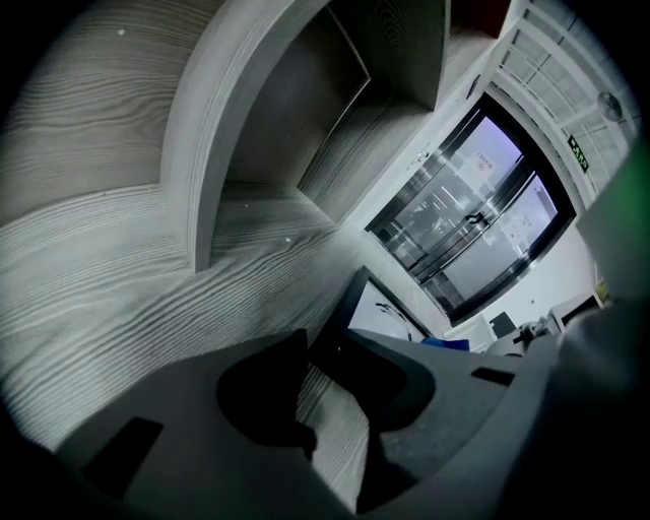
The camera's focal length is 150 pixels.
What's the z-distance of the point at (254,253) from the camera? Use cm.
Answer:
13.9 cm, roughly.
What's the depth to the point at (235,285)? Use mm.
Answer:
About 107 mm.
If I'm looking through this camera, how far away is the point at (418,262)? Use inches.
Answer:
Close to 76.7 in.
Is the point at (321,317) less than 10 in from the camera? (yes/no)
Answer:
Yes
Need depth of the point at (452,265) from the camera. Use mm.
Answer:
1685 mm or so.
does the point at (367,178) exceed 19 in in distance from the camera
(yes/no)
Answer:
No
